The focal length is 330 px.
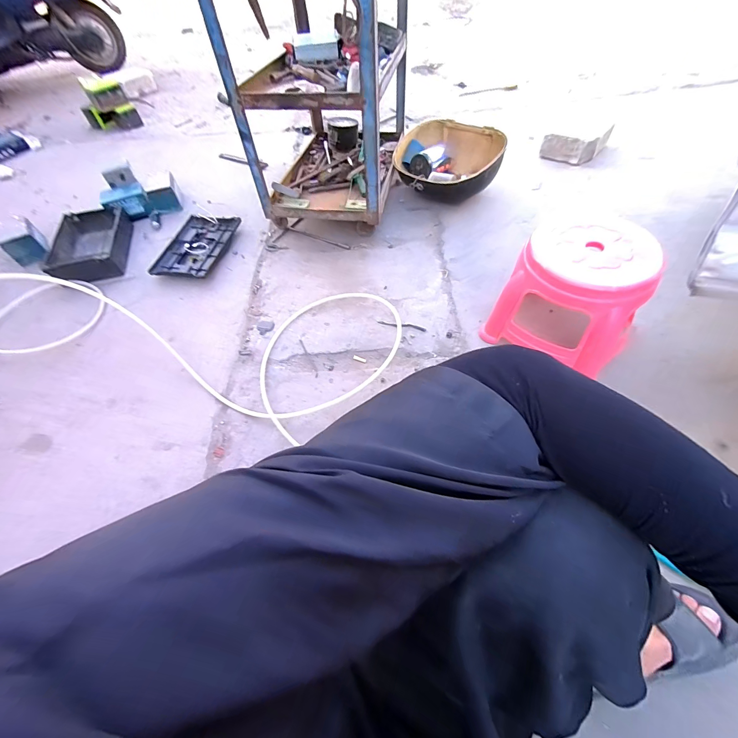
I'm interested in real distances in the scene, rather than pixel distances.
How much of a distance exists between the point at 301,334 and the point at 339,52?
907mm

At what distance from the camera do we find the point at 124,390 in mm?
847

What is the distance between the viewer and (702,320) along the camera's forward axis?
0.768 m

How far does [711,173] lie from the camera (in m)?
1.067

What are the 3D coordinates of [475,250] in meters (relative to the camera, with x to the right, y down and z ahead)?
(0.345, -0.384, 1.063)

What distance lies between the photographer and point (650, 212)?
1.050 meters

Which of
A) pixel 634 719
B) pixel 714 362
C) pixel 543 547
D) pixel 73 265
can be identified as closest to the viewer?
pixel 543 547

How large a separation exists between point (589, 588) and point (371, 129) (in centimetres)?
99.9

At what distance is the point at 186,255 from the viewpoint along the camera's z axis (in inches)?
44.69

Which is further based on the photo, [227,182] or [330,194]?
[227,182]

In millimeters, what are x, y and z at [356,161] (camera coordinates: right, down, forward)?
(-46, -766, 1216)

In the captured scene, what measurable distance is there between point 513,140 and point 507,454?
1.607 meters

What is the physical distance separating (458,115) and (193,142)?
4.223ft

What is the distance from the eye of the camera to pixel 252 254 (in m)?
1.144

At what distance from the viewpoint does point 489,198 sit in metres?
1.210

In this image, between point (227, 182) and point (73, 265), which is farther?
point (227, 182)

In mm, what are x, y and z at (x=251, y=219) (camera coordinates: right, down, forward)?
(-446, -567, 1249)

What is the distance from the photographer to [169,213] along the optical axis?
128.1 cm

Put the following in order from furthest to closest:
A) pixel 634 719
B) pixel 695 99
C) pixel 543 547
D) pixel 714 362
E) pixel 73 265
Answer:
pixel 695 99 → pixel 73 265 → pixel 714 362 → pixel 634 719 → pixel 543 547

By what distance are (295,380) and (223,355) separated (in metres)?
0.225

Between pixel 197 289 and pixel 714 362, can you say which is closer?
pixel 714 362

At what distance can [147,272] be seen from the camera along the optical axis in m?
1.082

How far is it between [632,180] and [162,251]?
1.636m
